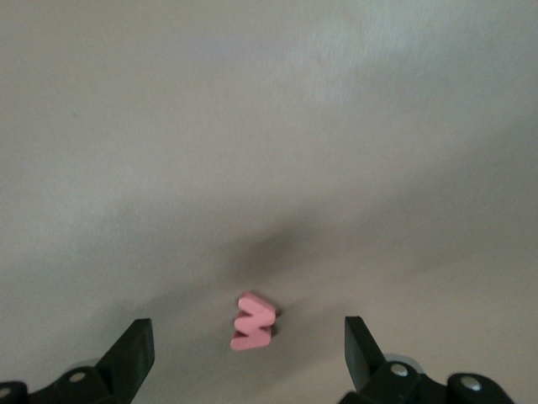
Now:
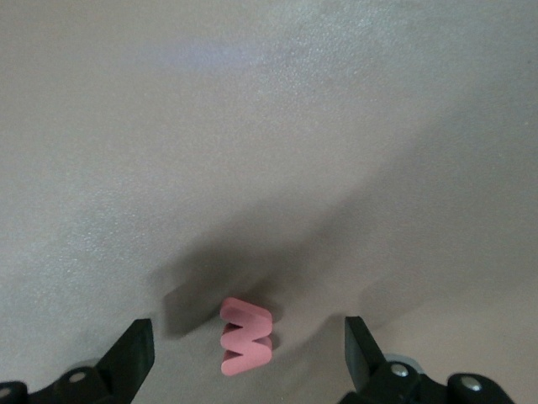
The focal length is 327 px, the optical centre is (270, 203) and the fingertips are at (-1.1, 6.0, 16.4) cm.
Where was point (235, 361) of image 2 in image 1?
[242, 340]
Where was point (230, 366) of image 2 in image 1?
[238, 343]
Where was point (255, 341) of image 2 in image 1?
[260, 328]
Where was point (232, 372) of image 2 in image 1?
[239, 348]
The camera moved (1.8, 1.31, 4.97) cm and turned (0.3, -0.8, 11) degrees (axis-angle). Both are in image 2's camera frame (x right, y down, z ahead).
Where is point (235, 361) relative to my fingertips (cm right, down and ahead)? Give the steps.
In image 1: (242, 340)
Lens distortion: small
With the camera's turn undone = (242, 340) rotated by (-0.3, 0.8, -11) degrees = (273, 344)
Disparity in x = 273 − 235 = 38 px
Pixels from centre = 273 − 270 = 3 px
Depth = (focal length × move right − pixels from centre × move ahead) ÷ disparity = (327 × 1.8 − 3 × 4.97) ÷ 38 = (588.6 − 14.91) ÷ 38 = 573.69 ÷ 38 = 15.1 cm
Right of the camera = (x − centre x) × depth ÷ focal length = (235 − 270) × 15.1 ÷ 327 = -1.6 cm
Down from the camera = (y − centre y) × depth ÷ focal length = (361 − 203) × 15.1 ÷ 327 = 7.3 cm
Offset = (right, down, depth) − fingertips = (-1.6, 7.3, 15.1) − (-1.1, 6.0, 16.4) = (-0.5, 1.3, -1.3) cm
If I closed now, would that point be between the fingertips? maybe
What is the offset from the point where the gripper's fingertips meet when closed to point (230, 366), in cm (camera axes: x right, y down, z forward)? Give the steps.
In image 1: (238, 343)
Lens distortion: small
With the camera's turn undone = (238, 343) rotated by (-0.3, 0.8, -11) degrees = (270, 348)
Disparity in x = 270 − 230 = 40 px
Pixels from centre = 270 − 270 = 0 px
Depth = (focal length × move right − pixels from centre × move ahead) ÷ disparity = (327 × 1.8 − 0 × 4.97) ÷ 40 = (588.6 − 0) ÷ 40 = 588.6 ÷ 40 = 14.7 cm
Right of the camera = (x − centre x) × depth ÷ focal length = (230 − 270) × 14.7 ÷ 327 = -1.8 cm
Down from the camera = (y − centre y) × depth ÷ focal length = (366 − 203) × 14.7 ÷ 327 = 7.3 cm
Offset = (right, down, depth) − fingertips = (-1.8, 7.3, 14.7) − (-1.1, 6.0, 16.4) = (-0.7, 1.3, -1.7) cm
If I closed now, would that point be between the fingertips? maybe
